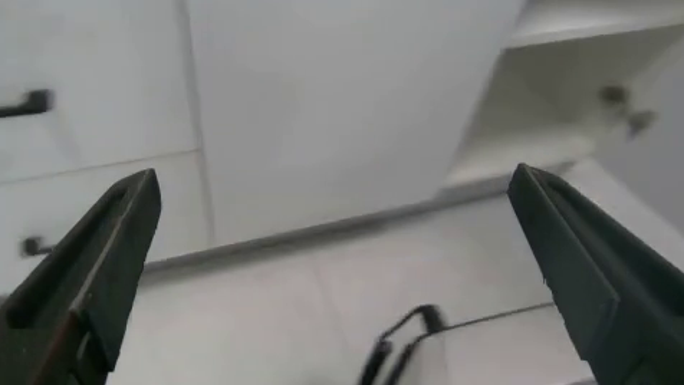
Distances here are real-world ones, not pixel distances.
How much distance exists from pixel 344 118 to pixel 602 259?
53.1cm

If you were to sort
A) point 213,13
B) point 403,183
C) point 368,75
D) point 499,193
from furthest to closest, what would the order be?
point 499,193, point 403,183, point 368,75, point 213,13

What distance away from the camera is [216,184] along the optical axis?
0.617m

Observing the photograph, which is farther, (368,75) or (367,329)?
(367,329)

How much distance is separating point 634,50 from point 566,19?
22.8 centimetres

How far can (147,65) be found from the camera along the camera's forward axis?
0.449m

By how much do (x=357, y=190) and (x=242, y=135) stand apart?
0.808 ft

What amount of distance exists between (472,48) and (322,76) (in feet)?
0.658

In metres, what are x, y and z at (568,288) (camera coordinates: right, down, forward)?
(0.050, 0.021, 0.107)

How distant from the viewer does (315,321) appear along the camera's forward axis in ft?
2.604

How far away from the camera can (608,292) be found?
92 millimetres

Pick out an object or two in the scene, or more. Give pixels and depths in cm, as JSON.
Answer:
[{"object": "white drawers", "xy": [3, 155], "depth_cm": 45.8}]

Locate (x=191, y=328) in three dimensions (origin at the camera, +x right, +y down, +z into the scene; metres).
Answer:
(-0.248, 0.223, 0.747)

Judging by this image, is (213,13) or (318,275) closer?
(213,13)

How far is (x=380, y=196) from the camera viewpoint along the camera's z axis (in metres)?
0.791

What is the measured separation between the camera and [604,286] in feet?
0.306

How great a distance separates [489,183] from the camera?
3.283 feet

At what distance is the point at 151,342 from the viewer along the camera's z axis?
2.366ft
